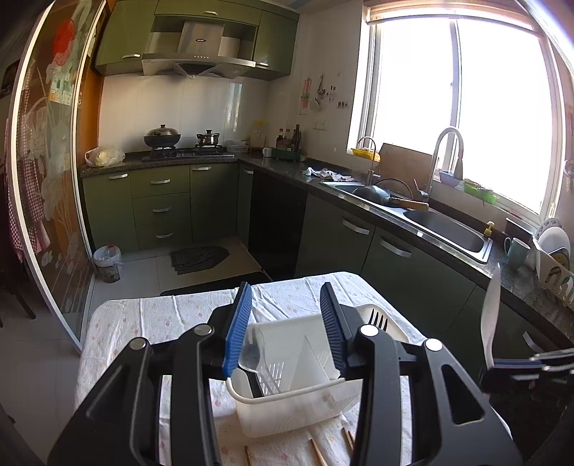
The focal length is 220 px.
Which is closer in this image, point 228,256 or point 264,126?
point 228,256

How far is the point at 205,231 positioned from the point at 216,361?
188.6cm

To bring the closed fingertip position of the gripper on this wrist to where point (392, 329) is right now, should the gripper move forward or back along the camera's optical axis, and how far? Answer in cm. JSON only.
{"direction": "forward", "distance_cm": 3.6}

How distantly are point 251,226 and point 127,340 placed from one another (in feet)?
4.668

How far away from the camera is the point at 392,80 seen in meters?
1.129

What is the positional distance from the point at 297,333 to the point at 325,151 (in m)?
1.690

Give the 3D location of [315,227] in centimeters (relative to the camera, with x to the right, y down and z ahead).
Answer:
(14.2, -3.6, 103.0)

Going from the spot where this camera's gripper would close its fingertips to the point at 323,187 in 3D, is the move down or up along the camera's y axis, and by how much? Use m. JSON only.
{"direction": "up", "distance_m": 0.252}

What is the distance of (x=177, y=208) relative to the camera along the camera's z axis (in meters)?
1.598

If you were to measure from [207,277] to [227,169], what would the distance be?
857mm

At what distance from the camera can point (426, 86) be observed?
936mm

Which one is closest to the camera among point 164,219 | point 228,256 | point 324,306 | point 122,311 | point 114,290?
point 324,306

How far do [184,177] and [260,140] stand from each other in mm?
1020

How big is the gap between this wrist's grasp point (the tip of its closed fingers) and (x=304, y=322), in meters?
0.060

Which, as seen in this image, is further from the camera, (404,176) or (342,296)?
(404,176)

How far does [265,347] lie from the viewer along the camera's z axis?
0.167 m

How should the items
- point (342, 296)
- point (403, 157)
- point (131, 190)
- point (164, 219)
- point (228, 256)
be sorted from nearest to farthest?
point (342, 296)
point (403, 157)
point (131, 190)
point (164, 219)
point (228, 256)

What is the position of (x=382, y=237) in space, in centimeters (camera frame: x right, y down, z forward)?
(33.9, 1.1, 71.4)

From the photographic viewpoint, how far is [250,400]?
10.1 cm

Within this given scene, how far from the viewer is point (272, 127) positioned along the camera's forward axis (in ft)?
6.818

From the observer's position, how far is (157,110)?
157.1 cm

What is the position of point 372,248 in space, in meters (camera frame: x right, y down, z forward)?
(0.319, 0.052, 0.760)

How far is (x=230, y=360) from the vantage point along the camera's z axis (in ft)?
0.232

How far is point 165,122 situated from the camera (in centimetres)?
166.8

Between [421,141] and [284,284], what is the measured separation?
1.258 m

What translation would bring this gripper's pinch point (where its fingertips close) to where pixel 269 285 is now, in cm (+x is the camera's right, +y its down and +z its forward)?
(-3.2, 7.2, 32.5)

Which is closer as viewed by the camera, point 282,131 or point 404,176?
point 404,176
